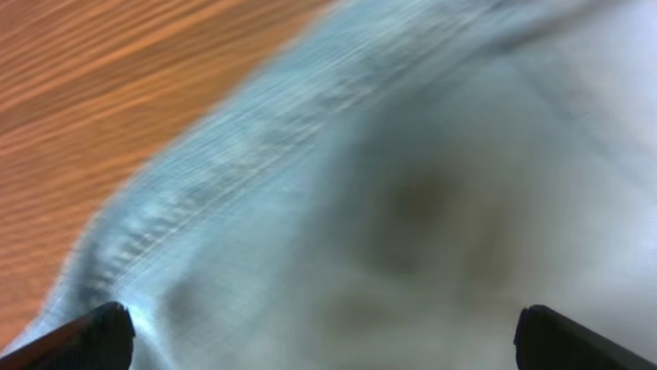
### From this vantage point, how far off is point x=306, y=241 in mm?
About 136mm

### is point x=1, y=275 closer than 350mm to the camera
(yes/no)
Yes

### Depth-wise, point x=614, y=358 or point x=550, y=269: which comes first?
Point x=614, y=358

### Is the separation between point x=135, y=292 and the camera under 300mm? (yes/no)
Yes

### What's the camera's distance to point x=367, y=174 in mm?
About 131mm

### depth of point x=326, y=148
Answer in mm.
About 134mm

